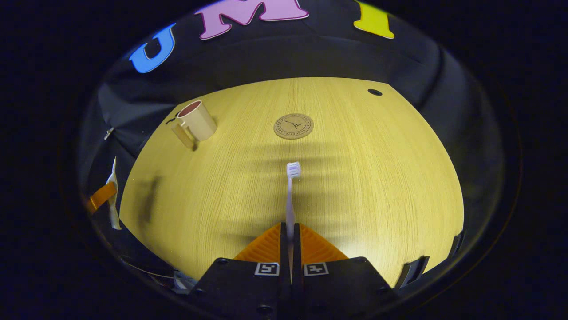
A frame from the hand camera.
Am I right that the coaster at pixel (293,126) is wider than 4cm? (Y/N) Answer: Y
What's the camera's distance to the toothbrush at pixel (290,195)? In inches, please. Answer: 6in
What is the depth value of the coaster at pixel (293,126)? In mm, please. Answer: 310mm
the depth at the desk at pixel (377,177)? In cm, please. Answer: 22cm
